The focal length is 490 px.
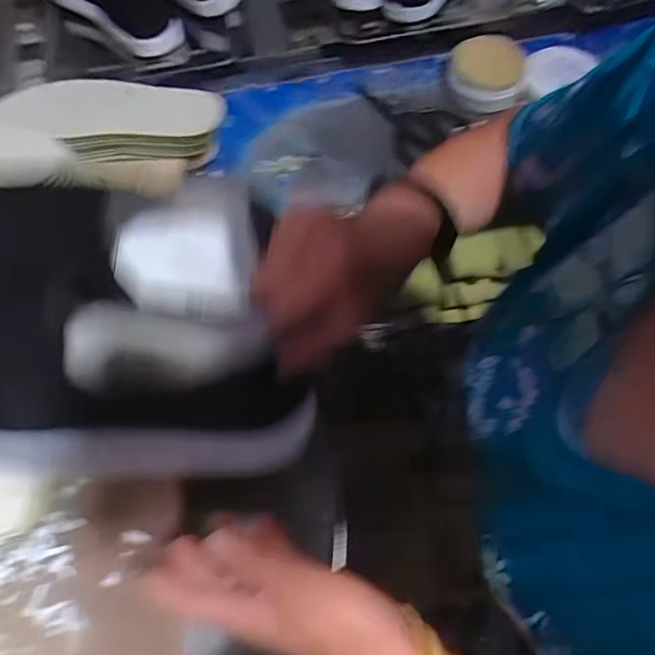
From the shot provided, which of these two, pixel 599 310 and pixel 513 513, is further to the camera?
pixel 513 513

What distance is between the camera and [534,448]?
1.011ft

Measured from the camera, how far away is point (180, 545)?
43.4cm

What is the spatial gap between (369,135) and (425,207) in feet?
1.304

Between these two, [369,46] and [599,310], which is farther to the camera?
[369,46]

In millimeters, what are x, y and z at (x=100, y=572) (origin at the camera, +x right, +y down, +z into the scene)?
(-194, 210, 423)

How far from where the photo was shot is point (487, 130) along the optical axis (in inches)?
15.16

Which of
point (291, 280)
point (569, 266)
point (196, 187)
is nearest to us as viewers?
point (291, 280)

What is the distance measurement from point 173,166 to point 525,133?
424mm

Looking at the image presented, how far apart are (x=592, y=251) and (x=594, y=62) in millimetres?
596

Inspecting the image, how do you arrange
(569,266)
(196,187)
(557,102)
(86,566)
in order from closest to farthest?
(569,266)
(557,102)
(86,566)
(196,187)

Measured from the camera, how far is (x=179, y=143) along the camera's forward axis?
1.910 feet

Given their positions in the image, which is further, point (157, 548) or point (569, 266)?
point (157, 548)

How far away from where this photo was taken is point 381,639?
23.4 cm

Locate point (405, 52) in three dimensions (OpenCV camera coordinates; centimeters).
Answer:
(11.1, -38.9, 69.7)

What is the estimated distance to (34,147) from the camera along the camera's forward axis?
0.554 m

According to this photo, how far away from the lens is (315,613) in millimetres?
234

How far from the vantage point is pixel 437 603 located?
90.1 cm

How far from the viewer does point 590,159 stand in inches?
11.66

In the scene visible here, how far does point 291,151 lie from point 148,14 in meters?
0.331

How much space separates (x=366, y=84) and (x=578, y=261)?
0.532 meters

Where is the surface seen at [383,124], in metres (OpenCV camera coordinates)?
(0.078, -0.283, 0.687)

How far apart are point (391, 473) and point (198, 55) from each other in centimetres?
71.6
